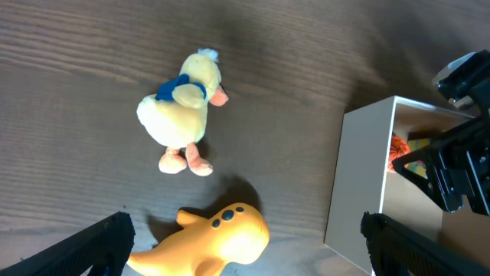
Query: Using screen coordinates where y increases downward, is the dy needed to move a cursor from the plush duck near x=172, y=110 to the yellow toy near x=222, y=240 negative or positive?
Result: positive
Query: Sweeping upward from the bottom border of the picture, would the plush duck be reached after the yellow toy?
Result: yes
